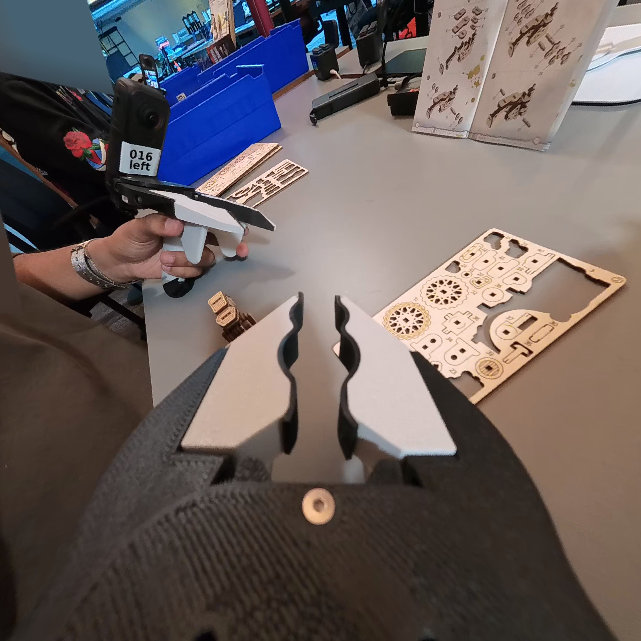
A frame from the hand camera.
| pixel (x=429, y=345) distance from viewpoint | 7.2 inches |
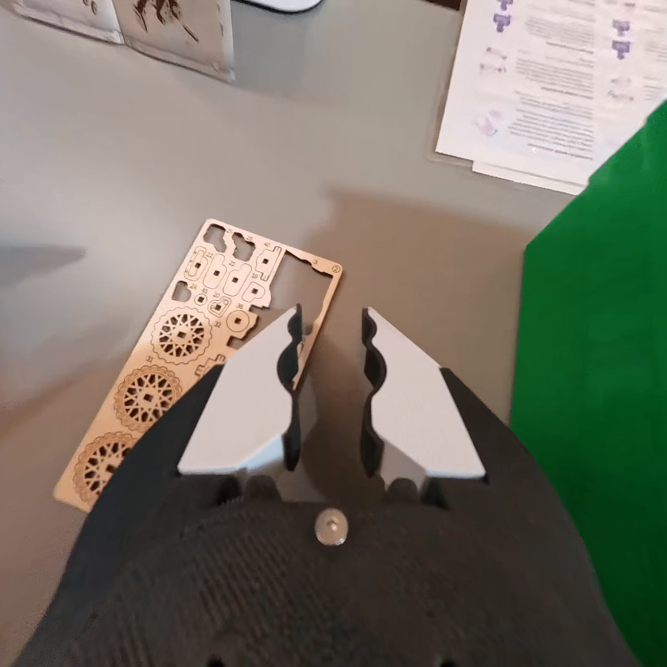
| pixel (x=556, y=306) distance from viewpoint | 5.3 inches |
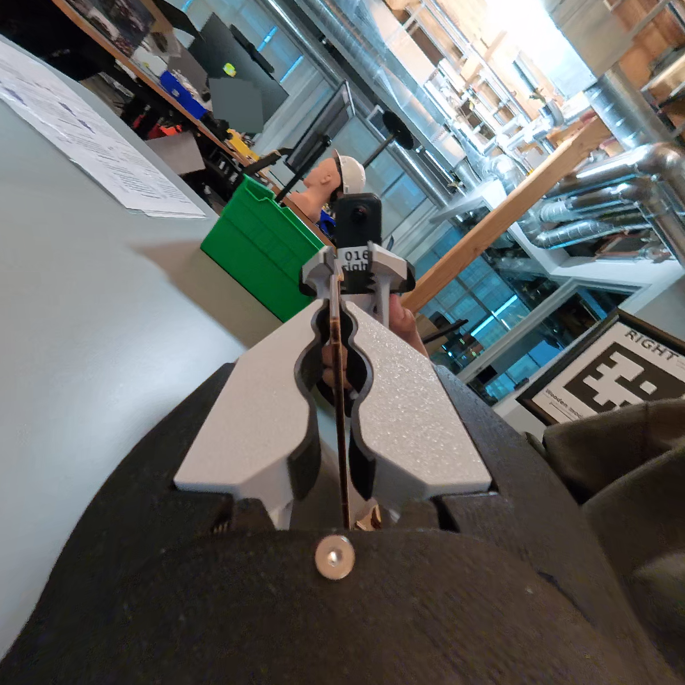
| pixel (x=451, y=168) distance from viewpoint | 191.3 inches |
